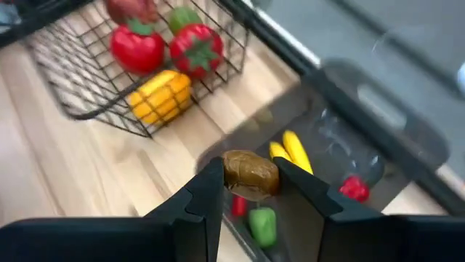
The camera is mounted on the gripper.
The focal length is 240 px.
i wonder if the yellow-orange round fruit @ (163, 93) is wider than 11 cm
No
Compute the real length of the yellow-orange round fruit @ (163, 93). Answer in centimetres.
Approx. 7.7 cm
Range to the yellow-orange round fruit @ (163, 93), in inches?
Approx. 11.0 in
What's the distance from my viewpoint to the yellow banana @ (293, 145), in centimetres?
Approx. 27.4 cm
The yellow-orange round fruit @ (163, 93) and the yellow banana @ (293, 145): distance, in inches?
Approx. 6.4 in
